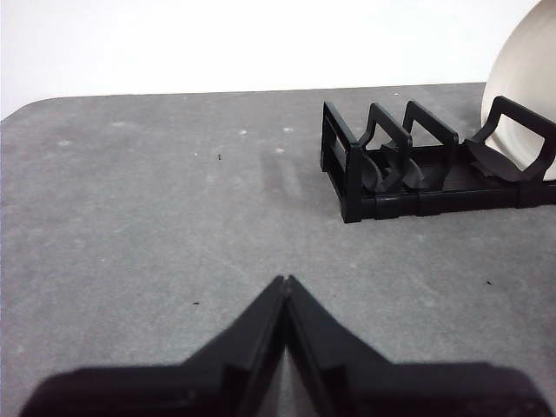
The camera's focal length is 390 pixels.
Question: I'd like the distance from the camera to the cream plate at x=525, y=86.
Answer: ~17 in.

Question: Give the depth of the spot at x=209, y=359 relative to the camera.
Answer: ~3 in.

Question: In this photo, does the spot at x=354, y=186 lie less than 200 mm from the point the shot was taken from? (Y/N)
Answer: N.

